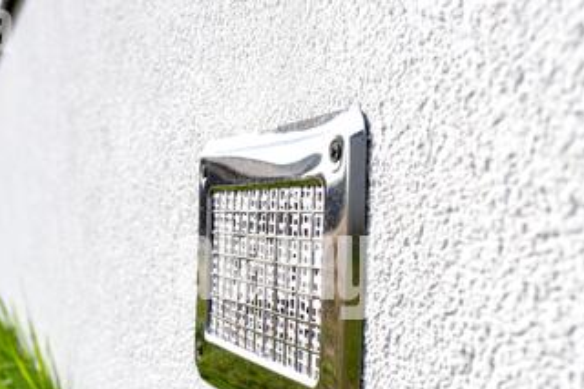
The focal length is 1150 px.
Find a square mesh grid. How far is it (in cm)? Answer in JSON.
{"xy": [269, 274], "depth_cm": 68.2}
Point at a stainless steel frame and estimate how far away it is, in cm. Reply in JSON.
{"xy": [342, 263], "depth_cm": 59.7}
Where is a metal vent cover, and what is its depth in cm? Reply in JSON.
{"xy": [287, 274], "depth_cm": 66.2}
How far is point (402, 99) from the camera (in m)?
0.56
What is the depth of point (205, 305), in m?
0.78
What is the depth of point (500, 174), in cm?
50.8
